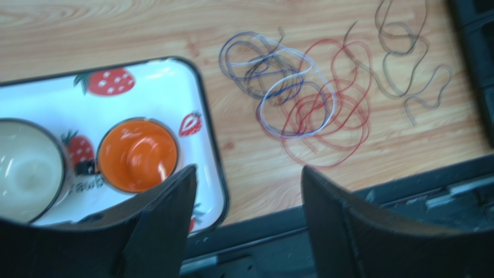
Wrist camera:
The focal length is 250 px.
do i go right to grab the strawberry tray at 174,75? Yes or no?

no

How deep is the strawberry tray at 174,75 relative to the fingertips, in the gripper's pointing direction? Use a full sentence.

The forward offset of the strawberry tray at 174,75 from the gripper's fingertips along the approach axis is 24.5 centimetres.

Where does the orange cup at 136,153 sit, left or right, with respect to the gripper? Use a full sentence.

The side of the gripper that the orange cup at 136,153 is on is the left.

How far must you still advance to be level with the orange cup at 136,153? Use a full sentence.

The axial distance from the jaws to the orange cup at 136,153 is 12.7 centimetres.

